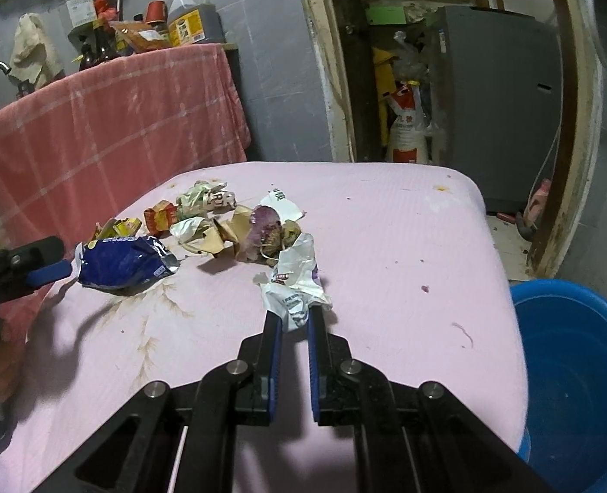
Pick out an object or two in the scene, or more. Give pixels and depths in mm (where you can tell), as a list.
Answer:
- crumpled white wrapper (297, 277): 138 mm
- blue tub (579, 364)
- pink table (406, 256): 164 mm

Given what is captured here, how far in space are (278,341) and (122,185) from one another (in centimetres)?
40.9

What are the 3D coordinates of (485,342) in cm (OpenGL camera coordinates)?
(9.1, -4.7, -10.3)

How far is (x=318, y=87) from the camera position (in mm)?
576

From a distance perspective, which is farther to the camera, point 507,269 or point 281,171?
point 507,269

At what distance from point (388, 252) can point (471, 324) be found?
7.4 centimetres

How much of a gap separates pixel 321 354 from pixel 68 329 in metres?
0.222

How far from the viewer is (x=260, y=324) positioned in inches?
5.41

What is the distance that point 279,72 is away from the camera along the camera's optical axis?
0.570m

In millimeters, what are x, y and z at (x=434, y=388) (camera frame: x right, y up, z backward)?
(39, -42, -64)

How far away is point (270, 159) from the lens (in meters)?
0.744

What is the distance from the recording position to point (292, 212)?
0.782 ft

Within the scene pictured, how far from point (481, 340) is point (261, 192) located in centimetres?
25.7

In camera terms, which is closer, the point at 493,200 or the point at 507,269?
the point at 507,269

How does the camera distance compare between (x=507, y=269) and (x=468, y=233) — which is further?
(x=507, y=269)

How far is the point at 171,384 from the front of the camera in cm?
11.3

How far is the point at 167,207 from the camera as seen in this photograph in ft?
0.789

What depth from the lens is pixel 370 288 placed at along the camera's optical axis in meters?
0.148
